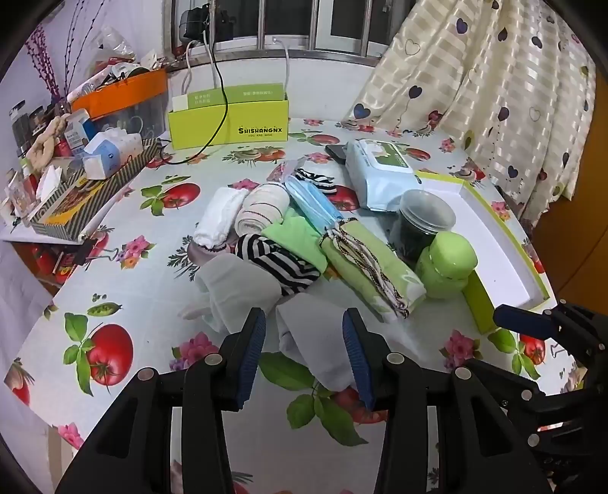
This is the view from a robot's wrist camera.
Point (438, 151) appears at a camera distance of 51.0cm.
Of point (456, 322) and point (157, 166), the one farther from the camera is point (157, 166).
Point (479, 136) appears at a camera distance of 49.5cm.
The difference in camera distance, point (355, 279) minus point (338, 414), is 6.3cm.
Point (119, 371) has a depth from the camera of 14.5cm.
